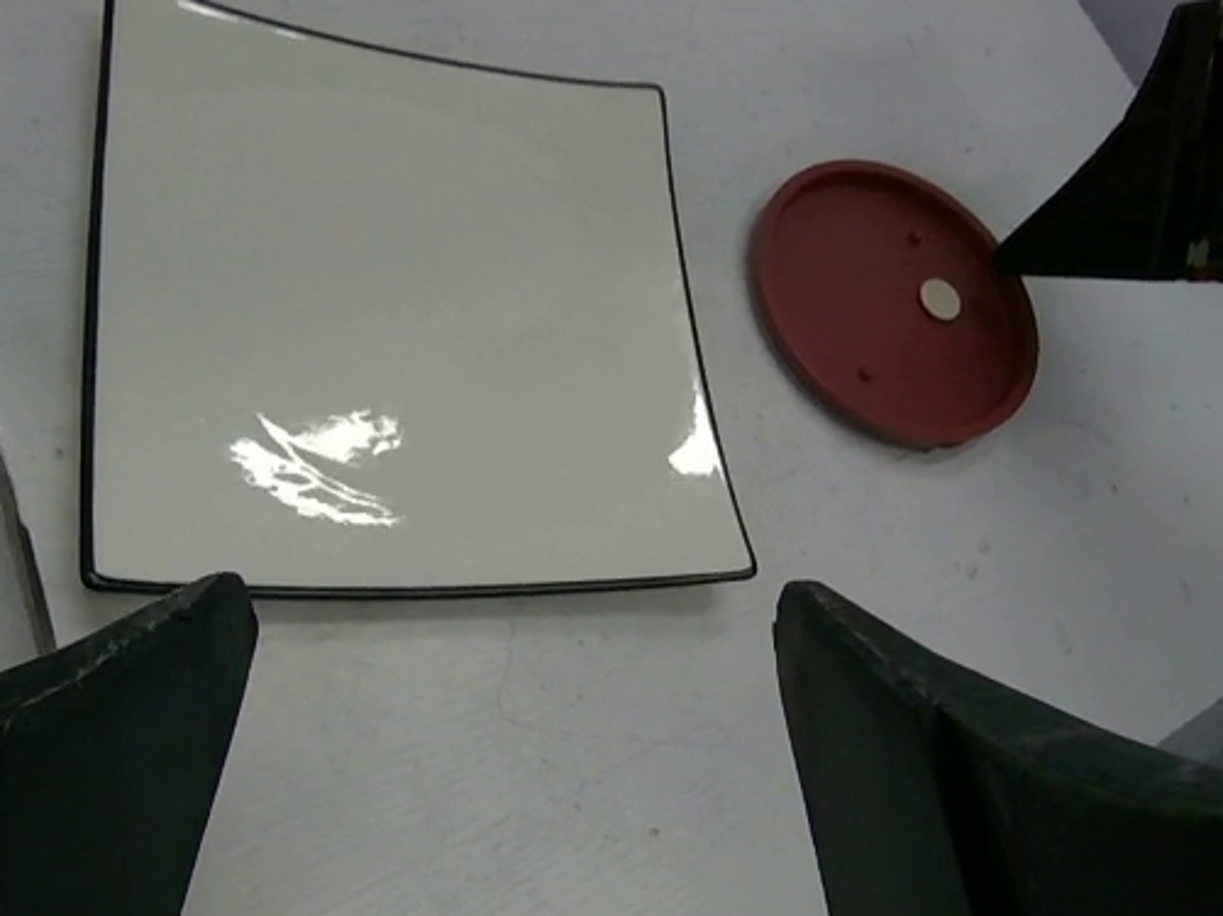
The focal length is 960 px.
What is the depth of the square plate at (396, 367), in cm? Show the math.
Actual span: about 21.3 cm
Edge pixels: (89, 281), (687, 296)
Span in the image = sqrt((687 - 89)^2 + (296 - 281)^2) = 598 px
Depth = focal length * actual span / span in the image = 960 * 21.3 / 598 = 34.2 cm
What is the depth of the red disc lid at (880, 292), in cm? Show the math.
Actual span: about 14.3 cm
Edge pixels: (778, 190), (1006, 418)
Span in the image = sqrt((1006 - 778)^2 + (418 - 190)^2) = 322 px
Depth = focal length * actual span / span in the image = 960 * 14.3 / 322 = 42.6 cm
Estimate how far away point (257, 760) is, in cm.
27.4
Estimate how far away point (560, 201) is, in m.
0.371
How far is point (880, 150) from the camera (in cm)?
48.5
